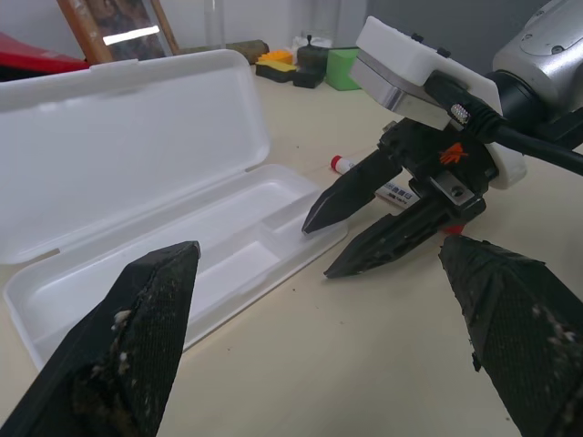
Operator: how far away is the spot at (149, 218) from the camera in this shot
(in centimetres)
Robot: Its depth is about 25.4 centimetres.
Operator: hey which is further back, the spot at (207, 235) or the spot at (105, 333)
Robot: The spot at (207, 235) is deeper.
Operator: what is distance of the spot at (114, 300) to the camera
(in centimetres)
Robot: I'd estimate 6.6 centimetres.
Operator: Report the depth value at the spot at (363, 189). (in centimetres)
Robot: 23.6 centimetres.
Operator: If I'm looking through this camera, how far away is the spot at (145, 72) in centimetres?
Robot: Close to 23.3 centimetres.
Operator: please estimate depth for the spot at (513, 140)
(in centimetres)
Robot: The camera is 13.0 centimetres from the spot at (513, 140).
